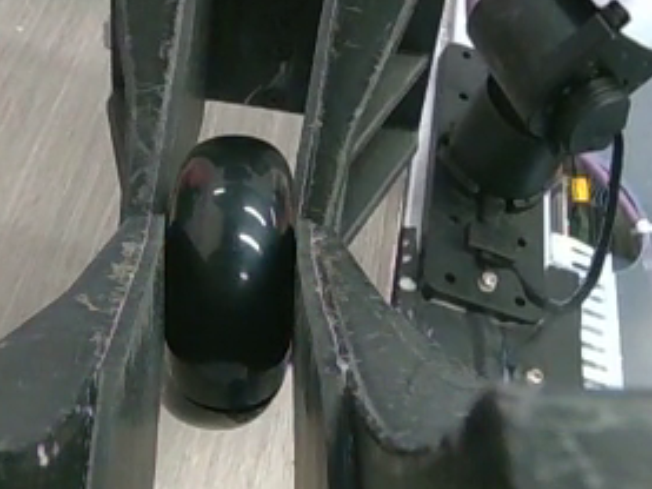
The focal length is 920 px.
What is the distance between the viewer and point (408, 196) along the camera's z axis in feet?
1.758

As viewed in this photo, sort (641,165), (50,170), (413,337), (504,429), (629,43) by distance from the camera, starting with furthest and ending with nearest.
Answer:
(641,165), (50,170), (629,43), (413,337), (504,429)

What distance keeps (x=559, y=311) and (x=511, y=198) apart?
0.220 ft

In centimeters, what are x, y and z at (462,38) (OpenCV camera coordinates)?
(9.2, -14.0, 62.3)

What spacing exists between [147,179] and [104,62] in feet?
1.223

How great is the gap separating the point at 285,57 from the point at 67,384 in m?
0.147

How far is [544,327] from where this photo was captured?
20.14 inches

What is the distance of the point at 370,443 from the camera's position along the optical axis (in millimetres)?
64

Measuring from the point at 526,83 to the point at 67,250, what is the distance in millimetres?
237

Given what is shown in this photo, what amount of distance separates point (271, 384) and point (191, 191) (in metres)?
0.033

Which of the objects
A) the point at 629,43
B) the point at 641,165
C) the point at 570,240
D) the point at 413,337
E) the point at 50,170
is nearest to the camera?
the point at 413,337

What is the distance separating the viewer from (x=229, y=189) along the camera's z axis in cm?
14.2

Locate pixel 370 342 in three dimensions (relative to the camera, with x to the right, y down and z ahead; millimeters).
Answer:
(4, 10, 97)

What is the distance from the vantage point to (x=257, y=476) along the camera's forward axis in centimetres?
41.6

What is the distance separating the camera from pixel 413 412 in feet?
0.252

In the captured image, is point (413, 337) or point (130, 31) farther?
point (130, 31)

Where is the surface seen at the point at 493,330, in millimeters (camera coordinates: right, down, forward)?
(86, 43, 500)

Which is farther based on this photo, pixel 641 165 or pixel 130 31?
pixel 641 165

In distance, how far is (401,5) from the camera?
171 millimetres

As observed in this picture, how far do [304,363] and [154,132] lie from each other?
73 millimetres

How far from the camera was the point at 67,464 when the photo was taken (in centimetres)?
6.3

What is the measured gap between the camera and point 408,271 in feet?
1.654

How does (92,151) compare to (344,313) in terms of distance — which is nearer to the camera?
(344,313)
